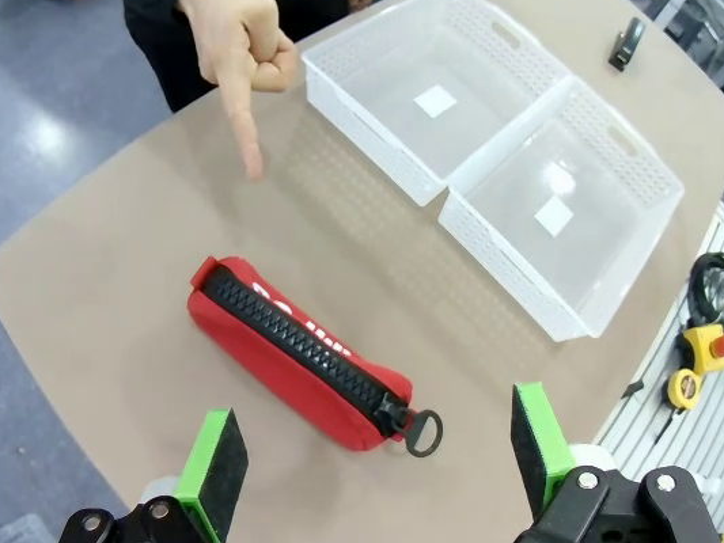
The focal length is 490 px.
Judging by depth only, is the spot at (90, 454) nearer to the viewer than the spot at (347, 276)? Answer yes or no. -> Yes.
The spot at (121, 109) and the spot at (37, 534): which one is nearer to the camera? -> The spot at (37, 534).
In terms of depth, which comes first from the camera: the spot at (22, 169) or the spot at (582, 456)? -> The spot at (582, 456).
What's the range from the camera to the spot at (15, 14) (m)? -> Roughly 1.635 metres.
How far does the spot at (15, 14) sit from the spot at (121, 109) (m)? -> Roughly 0.947 metres.
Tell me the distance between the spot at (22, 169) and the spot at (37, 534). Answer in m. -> Roughly 1.196 metres.
